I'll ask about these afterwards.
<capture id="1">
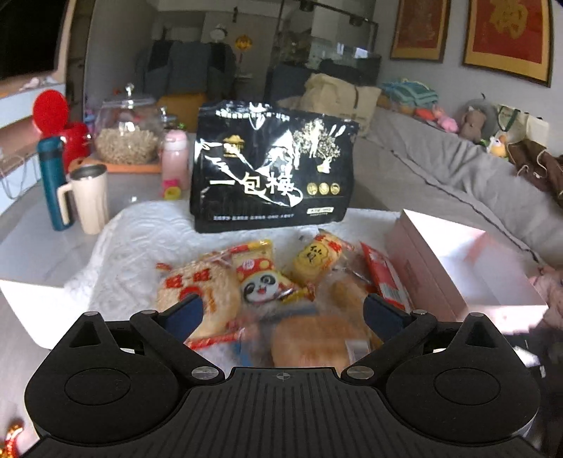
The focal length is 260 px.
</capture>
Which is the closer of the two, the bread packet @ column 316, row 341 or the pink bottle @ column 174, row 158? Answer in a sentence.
In this photo, of the bread packet @ column 316, row 341 and the pink bottle @ column 174, row 158, the one closer to the camera is the bread packet.

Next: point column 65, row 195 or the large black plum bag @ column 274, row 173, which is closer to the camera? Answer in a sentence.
Point column 65, row 195 and the large black plum bag @ column 274, row 173 differ in depth, and the closer of them is the large black plum bag @ column 274, row 173.

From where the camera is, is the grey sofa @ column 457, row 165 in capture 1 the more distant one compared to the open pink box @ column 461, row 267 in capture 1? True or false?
True

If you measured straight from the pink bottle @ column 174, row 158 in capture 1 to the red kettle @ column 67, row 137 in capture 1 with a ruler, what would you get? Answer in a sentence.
A string stretched from the pink bottle @ column 174, row 158 in capture 1 to the red kettle @ column 67, row 137 in capture 1 would measure 59.2 cm.

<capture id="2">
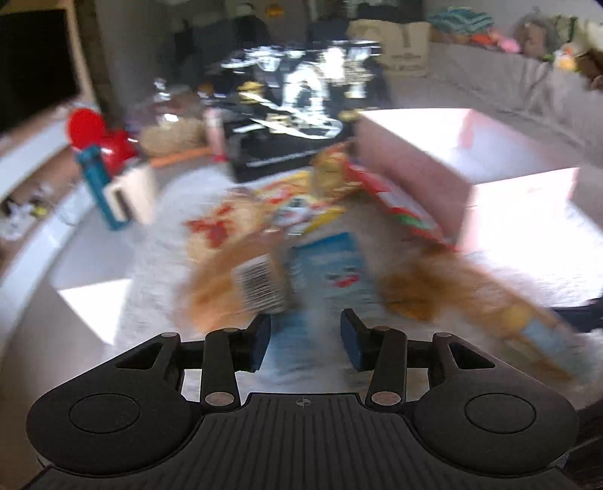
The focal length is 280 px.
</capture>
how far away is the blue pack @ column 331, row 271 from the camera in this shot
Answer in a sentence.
The blue pack @ column 331, row 271 is at a depth of 21.1 cm.

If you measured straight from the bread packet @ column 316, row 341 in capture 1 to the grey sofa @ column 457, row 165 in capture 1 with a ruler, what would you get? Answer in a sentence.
Between the bread packet @ column 316, row 341 in capture 1 and the grey sofa @ column 457, row 165 in capture 1, the distance is 137.7 cm.

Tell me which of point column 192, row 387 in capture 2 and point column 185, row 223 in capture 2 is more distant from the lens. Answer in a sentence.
For point column 192, row 387 in capture 2 versus point column 185, row 223 in capture 2, the deeper object is point column 185, row 223 in capture 2.

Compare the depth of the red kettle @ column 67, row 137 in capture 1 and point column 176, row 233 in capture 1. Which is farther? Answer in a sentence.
Seen from the camera, of the red kettle @ column 67, row 137 in capture 1 and point column 176, row 233 in capture 1 the further one is the red kettle @ column 67, row 137 in capture 1.

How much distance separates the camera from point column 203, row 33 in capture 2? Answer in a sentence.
Along the camera's viewing axis, point column 203, row 33 in capture 2 is 130.1 cm out.

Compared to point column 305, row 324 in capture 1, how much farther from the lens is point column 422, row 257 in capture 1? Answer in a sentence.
Compared with point column 305, row 324 in capture 1, point column 422, row 257 in capture 1 is farther from the lens by 9.9 cm.

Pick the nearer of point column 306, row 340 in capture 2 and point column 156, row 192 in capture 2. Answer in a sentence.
Looking at point column 306, row 340 in capture 2 and point column 156, row 192 in capture 2, the camera sits closer to point column 306, row 340 in capture 2.

